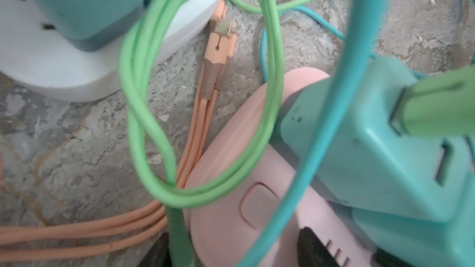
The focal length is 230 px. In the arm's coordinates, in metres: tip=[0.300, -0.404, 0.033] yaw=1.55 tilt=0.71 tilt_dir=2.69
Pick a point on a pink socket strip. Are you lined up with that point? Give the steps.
Pink socket strip: at (215, 230)
Where the gripper would land if lowered straight down: (234, 242)
Offset right in the picture ≈ -0.009 m
Offset up in the picture ≈ 0.007 m
Picture right, in the arm's axes = (cos(yaw), sin(yaw)) = (cos(1.55), sin(1.55)) = (0.021, 1.000)
Picture up, in the arm's axes = (-sin(yaw), cos(yaw)) = (-1.000, 0.021)
Move = offset right × picture right + offset up × picture up = -0.009 × (0.021, 1.000) + 0.007 × (-1.000, 0.021) = (-0.007, -0.009) m
Target = tip + move = (0.300, -0.404) + (-0.007, -0.009) = (0.293, -0.413) m
Distance to move = √((-0.007)² + (-0.009)²) = 0.011 m
Lined up (within 0.02 m)? 0.011 < 0.02, so yes
